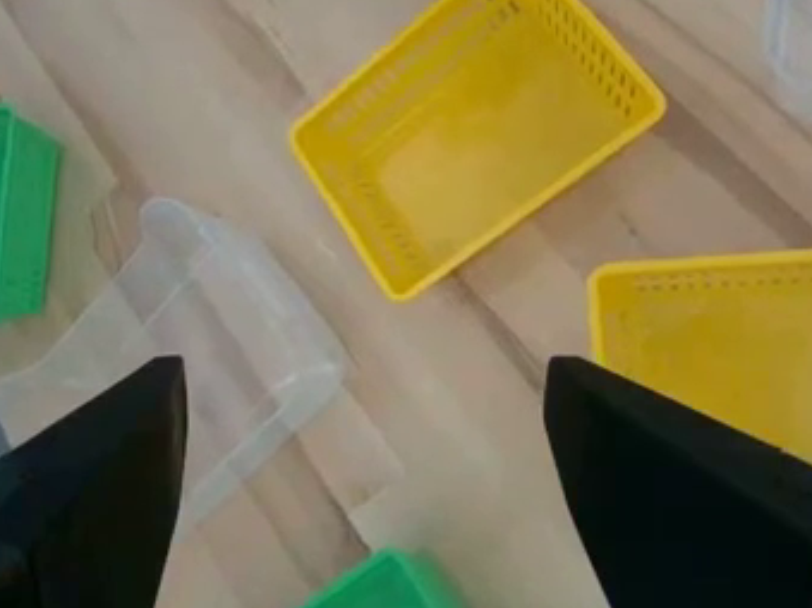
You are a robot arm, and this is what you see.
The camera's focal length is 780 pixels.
fingertips to the yellow basket at column 504, row 99 = 341 mm
